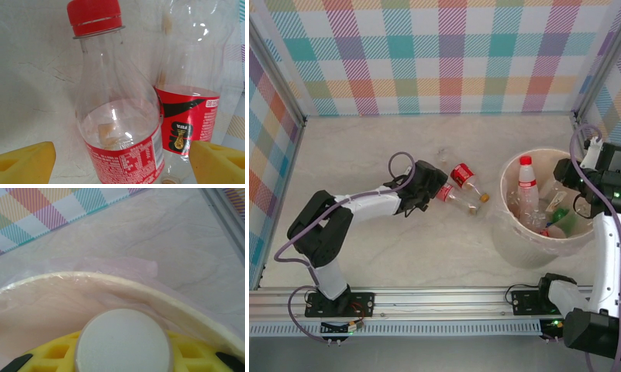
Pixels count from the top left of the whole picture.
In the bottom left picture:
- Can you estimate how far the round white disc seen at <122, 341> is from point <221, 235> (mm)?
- That's roughly 407 millimeters.
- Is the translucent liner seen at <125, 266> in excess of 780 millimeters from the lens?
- no
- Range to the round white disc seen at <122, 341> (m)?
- Somewhere near 0.063 meters.
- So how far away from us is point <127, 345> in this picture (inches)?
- 2.4 inches or so.
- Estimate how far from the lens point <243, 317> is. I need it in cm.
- It's 29.0 centimeters away.
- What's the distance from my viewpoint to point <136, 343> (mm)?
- Close to 61 millimeters.
